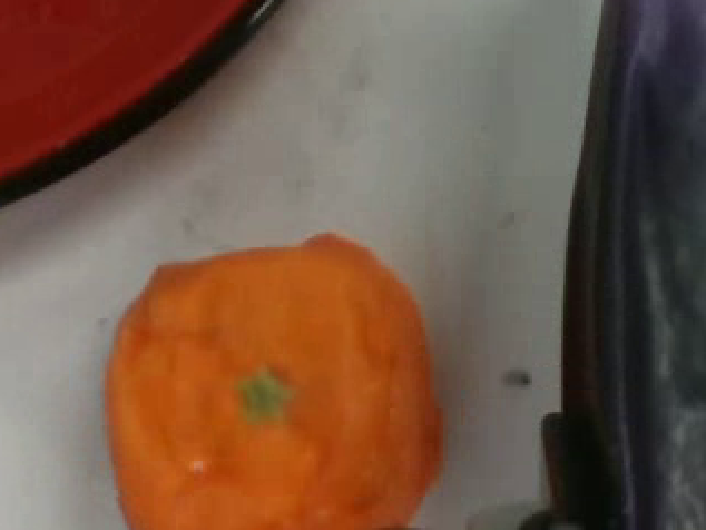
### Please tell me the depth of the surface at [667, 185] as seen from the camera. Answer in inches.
6 in

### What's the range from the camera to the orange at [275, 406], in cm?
22 cm

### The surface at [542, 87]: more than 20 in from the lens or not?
nope

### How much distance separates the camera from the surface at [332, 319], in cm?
22 cm

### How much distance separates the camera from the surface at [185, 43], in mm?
230 mm

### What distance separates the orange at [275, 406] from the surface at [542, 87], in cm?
8 cm

